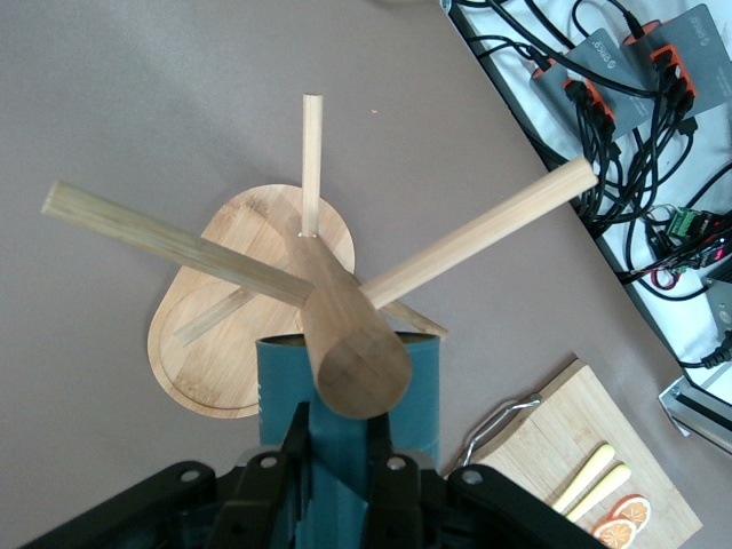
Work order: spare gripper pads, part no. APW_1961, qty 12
Can you estimate how far the thick rack post near 342,333 is from pixel 340,178, in m?
approx. 0.282 m
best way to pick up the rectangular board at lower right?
clear the loose items, then lift by its handle
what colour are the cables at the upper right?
They're mostly black.
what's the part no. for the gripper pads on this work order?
APW_1961
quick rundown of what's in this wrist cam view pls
A wooden rack with angled pegs stands over a rounded wooden board, with a teal cylindrical vessel at the black gripper in front of it. A rectangular board at lower right holds two pale yellow utensil-like pieces and orange slices. Grey boxes and a tangle of black cables sit on a white surface at upper right.
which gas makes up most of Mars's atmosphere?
carbon dioxide
